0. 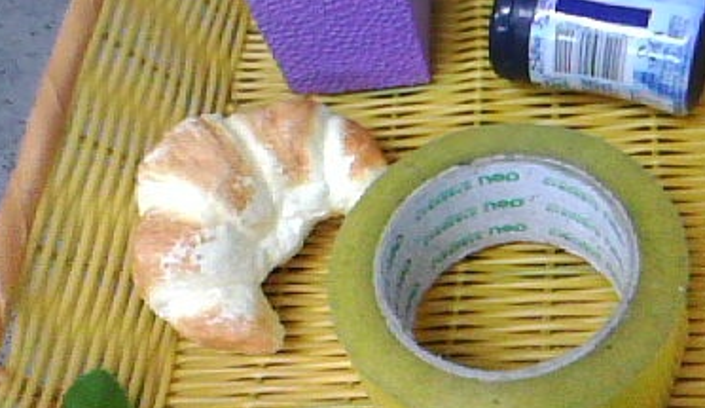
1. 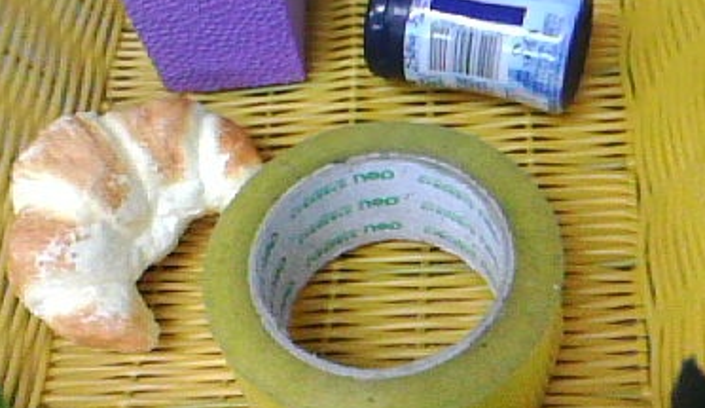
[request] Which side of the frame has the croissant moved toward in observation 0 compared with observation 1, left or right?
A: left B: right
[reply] B
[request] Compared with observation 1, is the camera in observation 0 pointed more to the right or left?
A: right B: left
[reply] B
